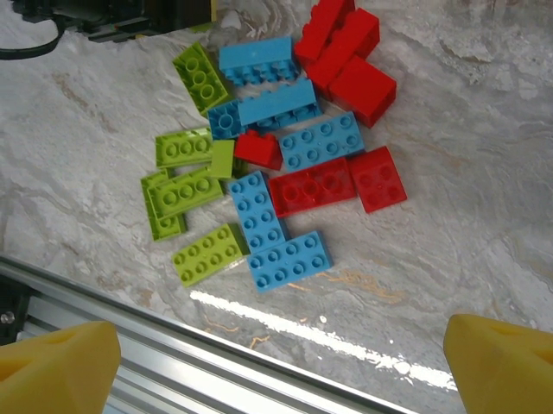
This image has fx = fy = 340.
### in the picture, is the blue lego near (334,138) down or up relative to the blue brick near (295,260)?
up

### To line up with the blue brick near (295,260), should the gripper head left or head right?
right

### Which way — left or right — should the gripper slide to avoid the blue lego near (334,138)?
left

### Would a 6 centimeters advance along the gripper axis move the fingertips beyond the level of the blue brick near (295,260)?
no

